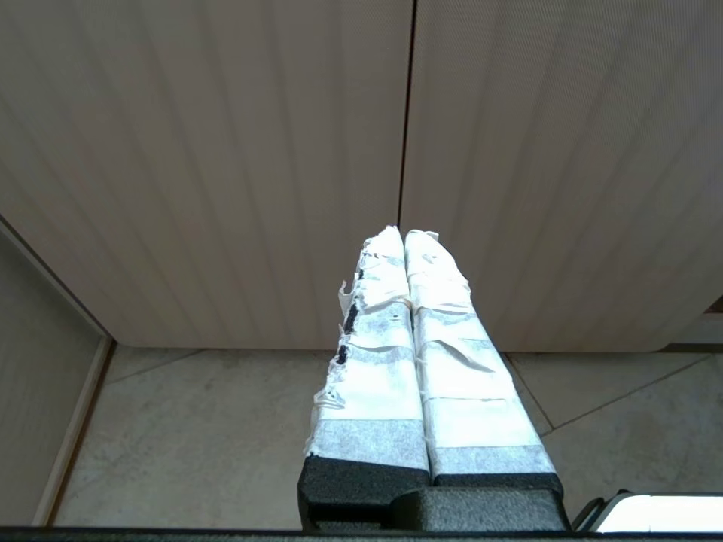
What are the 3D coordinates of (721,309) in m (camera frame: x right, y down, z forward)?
(0.538, 0.057, 0.721)

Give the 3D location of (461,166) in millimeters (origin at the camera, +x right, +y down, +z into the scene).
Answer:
(90, -94, 442)

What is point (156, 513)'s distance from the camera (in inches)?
26.32

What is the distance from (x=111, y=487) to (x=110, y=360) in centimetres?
20.3

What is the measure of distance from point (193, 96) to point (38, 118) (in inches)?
5.45

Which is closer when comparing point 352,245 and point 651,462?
point 352,245

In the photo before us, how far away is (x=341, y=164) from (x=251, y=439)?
0.473 m

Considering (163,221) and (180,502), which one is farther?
(180,502)

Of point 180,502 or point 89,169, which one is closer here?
point 89,169

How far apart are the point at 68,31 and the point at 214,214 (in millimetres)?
202

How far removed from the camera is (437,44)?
13.72 inches

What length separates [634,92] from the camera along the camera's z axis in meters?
0.375

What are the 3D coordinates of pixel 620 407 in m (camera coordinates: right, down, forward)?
(0.399, 0.211, 0.744)

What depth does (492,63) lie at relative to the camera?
0.358 m

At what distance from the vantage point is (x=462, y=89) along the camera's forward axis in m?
0.377

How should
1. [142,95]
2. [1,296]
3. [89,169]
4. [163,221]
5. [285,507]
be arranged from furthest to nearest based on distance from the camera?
[285,507] → [1,296] → [163,221] → [89,169] → [142,95]

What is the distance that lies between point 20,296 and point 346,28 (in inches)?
21.08

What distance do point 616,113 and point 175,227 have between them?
0.432 m

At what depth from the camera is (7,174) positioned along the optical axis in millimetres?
461

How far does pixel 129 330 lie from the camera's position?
28.40 inches

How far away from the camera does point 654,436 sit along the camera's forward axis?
718 millimetres

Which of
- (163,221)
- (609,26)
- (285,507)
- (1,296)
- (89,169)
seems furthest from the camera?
(285,507)

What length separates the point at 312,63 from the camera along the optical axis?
0.363 meters
